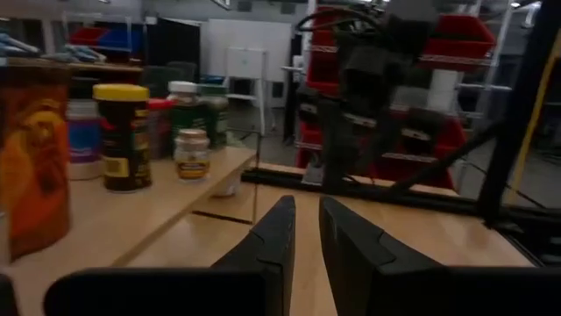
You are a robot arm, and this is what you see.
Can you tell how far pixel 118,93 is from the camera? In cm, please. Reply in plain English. The distance from the camera to pixel 118,93 is 26.6 centimeters.
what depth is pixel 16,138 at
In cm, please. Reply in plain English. Seen from the camera, pixel 16,138 lies at a depth of 17.0 centimeters.
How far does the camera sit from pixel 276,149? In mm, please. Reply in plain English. The camera is separated from pixel 276,149 by 4127 millimeters.
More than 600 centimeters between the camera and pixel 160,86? no
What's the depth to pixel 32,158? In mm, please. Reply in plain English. The z-distance from the camera to pixel 32,158 is 182 millimeters.
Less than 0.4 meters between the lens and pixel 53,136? yes
